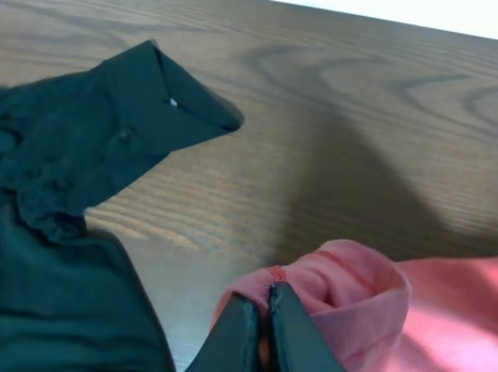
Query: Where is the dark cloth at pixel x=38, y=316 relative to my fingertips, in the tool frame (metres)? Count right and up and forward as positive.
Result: -0.241, -0.264, 0.236
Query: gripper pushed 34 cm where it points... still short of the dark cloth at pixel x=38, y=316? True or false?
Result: False
